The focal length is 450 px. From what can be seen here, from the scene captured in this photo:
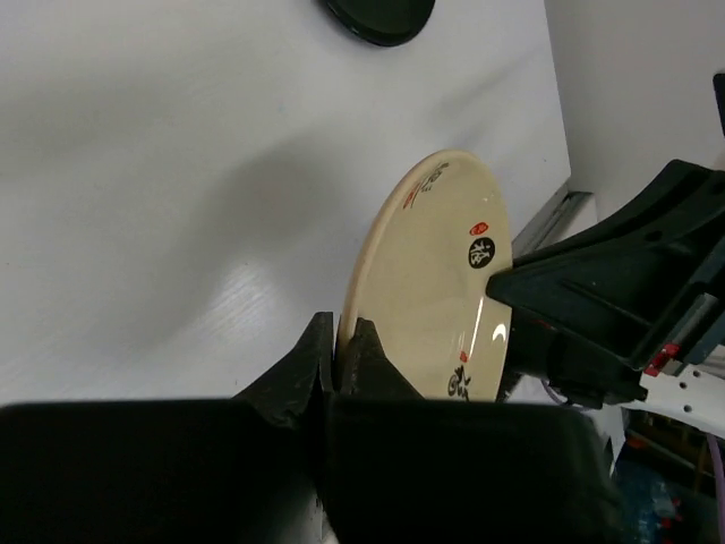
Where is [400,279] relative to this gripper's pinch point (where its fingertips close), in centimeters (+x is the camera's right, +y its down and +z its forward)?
(2.1, -1.5, 3.2)

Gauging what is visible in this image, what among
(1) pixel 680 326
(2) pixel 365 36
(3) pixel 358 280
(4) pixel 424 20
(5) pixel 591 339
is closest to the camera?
(3) pixel 358 280

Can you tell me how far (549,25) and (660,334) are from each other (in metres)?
0.527

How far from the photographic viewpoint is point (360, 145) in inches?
14.28

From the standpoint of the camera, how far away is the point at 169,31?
25.4 cm

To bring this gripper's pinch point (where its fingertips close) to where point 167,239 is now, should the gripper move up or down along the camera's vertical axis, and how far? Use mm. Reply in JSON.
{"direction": "up", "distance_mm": 39}

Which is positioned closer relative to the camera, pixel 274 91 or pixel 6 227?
pixel 6 227

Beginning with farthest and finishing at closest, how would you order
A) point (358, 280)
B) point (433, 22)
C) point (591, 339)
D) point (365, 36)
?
point (433, 22)
point (365, 36)
point (591, 339)
point (358, 280)

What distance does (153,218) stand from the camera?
261 millimetres

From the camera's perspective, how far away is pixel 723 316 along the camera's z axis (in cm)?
20.6

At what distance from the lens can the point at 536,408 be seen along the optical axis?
0.111 feet

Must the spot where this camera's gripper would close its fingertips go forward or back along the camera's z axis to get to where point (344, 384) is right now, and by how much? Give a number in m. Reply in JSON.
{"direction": "back", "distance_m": 0.061}

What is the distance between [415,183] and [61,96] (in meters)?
0.195

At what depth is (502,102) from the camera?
496 millimetres

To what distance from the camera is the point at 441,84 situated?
0.421 metres

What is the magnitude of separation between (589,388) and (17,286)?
47.9cm

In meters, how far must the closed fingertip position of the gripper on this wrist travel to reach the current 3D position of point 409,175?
0.054

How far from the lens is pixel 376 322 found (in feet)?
0.564

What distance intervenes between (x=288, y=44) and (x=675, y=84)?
490mm

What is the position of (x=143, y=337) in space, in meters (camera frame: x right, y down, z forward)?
(-0.131, 0.036, 0.265)

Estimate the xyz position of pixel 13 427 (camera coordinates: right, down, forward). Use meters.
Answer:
(-0.026, 0.011, 0.032)

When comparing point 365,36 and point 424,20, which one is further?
point 424,20

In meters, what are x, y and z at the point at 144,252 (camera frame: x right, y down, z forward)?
(-0.128, -0.014, 0.259)

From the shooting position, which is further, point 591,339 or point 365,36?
point 365,36

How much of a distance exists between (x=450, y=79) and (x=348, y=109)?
5.45 inches

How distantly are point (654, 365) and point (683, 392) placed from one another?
0.875 feet

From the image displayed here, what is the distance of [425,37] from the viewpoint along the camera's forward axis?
39.9 centimetres
